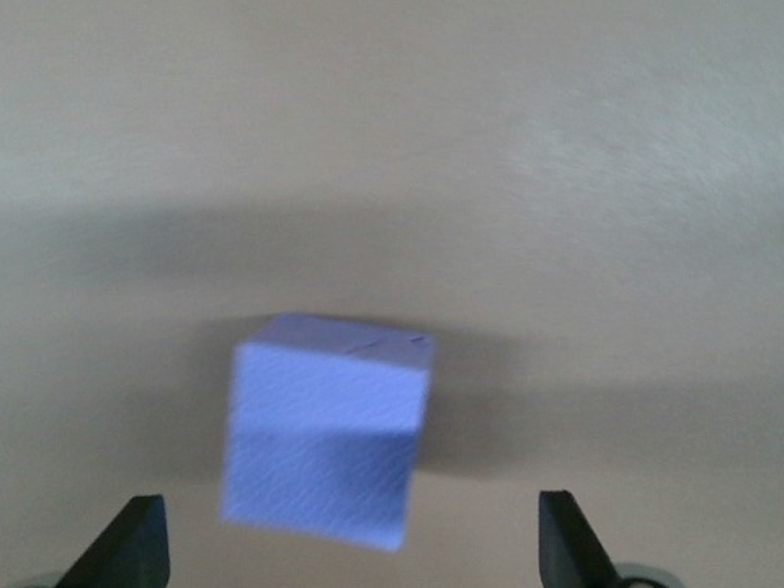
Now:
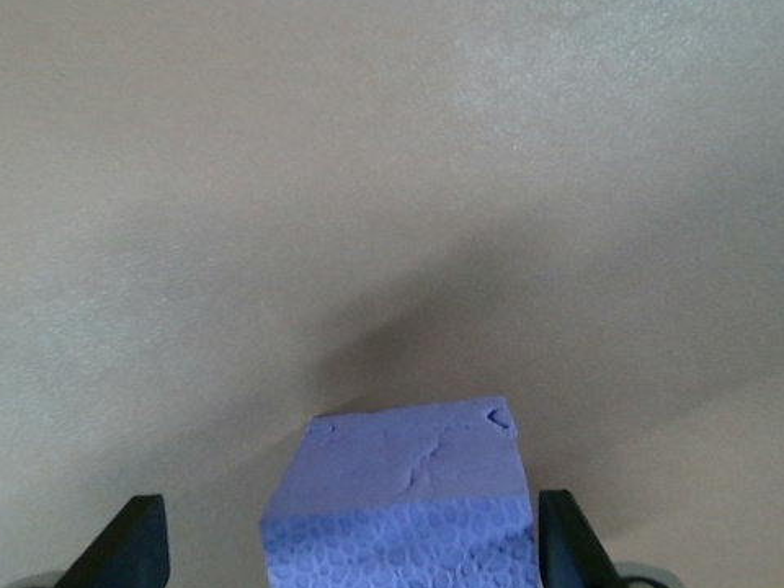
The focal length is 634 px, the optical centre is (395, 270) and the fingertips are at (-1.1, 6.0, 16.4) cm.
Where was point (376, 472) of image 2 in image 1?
[328, 342]
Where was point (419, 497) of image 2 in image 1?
[357, 357]
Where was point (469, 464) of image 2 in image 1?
[393, 353]
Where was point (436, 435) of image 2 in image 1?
[374, 338]
